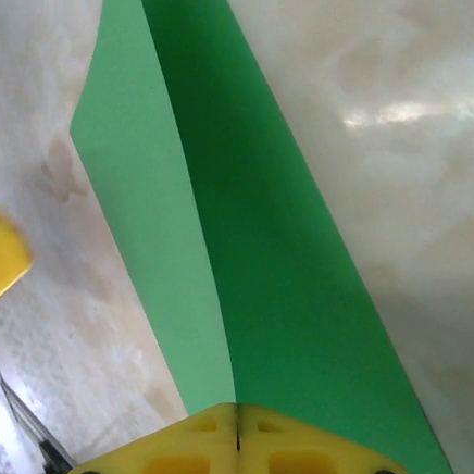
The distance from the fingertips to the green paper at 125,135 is 9.3 centimeters.
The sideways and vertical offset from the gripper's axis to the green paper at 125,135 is 3.4 centimeters left and 5.1 centimeters up.
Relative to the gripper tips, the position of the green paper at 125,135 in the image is higher.
